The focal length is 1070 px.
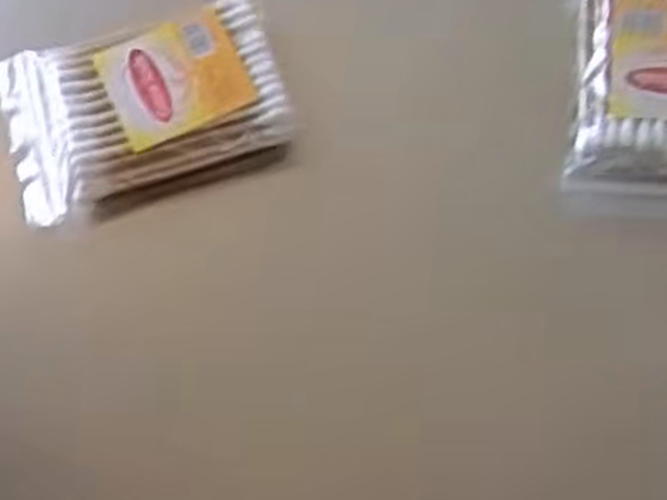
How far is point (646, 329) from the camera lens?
715 millimetres

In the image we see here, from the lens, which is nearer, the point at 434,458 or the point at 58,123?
the point at 58,123

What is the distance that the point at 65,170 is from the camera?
0.335 metres

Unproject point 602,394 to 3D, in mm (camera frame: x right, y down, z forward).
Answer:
(178, 97, 723)

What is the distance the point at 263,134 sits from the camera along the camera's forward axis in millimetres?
338

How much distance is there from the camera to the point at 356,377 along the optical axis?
730 millimetres

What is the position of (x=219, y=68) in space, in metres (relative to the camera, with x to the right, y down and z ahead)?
(-0.037, -0.058, 0.344)

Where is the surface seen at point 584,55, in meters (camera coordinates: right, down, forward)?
(0.080, -0.062, 0.355)

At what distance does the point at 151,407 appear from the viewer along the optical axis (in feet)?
2.311

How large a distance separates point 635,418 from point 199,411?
0.289 m

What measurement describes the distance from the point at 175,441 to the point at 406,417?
0.521ft

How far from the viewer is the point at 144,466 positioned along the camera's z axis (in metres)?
0.700

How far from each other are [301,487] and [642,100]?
45.4 cm

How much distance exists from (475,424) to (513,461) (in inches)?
1.41

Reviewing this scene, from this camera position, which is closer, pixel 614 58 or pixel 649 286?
pixel 614 58

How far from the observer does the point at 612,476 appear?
0.725 metres

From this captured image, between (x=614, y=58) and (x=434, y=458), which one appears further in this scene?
(x=434, y=458)

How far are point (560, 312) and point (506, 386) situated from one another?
0.062 m

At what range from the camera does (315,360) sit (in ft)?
2.388

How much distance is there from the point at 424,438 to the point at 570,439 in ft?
0.315

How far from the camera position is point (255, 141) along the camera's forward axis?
13.34 inches
